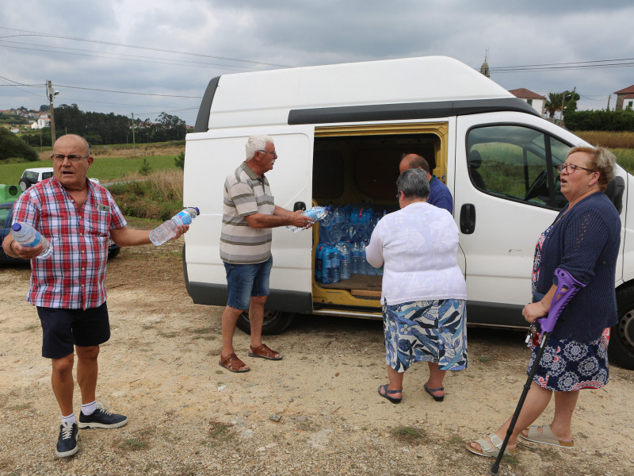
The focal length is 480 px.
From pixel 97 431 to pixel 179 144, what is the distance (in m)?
69.4

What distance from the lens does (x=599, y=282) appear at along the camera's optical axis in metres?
2.55

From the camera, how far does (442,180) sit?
4261 millimetres

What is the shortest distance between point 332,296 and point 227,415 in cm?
166

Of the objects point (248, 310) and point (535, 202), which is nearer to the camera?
point (535, 202)

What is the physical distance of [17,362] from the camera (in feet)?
14.9

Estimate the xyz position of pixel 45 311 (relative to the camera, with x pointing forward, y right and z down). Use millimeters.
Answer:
(2811, -1593, 430)

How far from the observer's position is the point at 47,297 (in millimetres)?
2778

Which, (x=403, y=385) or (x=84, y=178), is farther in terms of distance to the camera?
(x=403, y=385)

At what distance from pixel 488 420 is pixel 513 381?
28.1 inches

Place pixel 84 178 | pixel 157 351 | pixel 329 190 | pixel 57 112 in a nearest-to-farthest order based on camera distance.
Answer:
pixel 84 178
pixel 157 351
pixel 329 190
pixel 57 112

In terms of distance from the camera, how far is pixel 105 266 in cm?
303

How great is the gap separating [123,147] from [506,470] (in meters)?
81.9

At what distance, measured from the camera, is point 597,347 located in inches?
105

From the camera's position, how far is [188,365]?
438 centimetres

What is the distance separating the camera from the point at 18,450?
3.07 m

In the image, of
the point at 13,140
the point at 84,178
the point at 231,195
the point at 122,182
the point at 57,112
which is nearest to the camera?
the point at 84,178

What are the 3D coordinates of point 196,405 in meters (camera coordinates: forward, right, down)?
(3.63, -0.91, 1.26)

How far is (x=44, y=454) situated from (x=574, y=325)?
3236 mm

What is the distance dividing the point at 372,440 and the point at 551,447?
1100 millimetres

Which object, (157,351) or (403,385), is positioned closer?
(403,385)

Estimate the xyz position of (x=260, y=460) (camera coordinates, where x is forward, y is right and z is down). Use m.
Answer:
(2.94, -0.35, 1.35)

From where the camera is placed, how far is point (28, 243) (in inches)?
95.6
